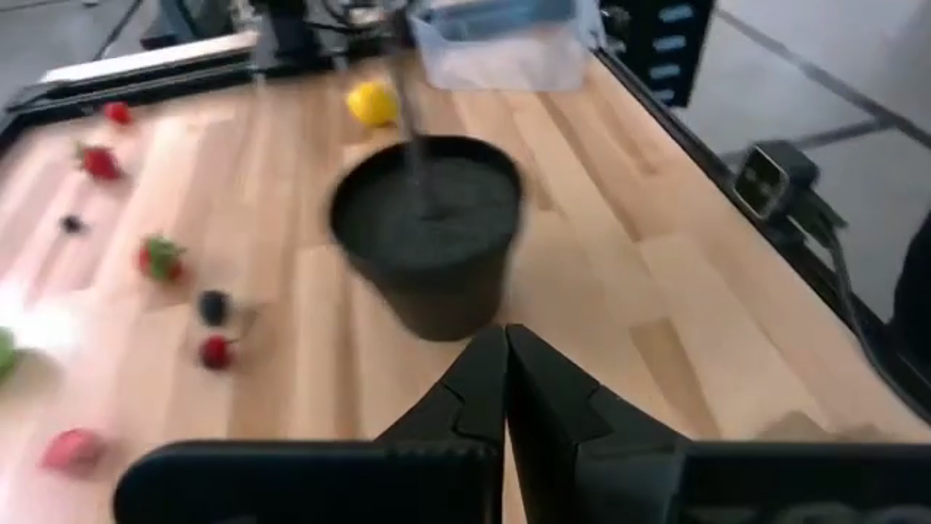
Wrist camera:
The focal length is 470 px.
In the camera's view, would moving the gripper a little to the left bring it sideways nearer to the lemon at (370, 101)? yes
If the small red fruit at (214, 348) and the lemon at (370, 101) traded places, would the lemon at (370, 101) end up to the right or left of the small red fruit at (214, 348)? left
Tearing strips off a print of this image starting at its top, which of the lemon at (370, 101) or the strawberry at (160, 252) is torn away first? the lemon
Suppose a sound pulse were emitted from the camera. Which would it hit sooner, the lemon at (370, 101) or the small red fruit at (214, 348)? the small red fruit
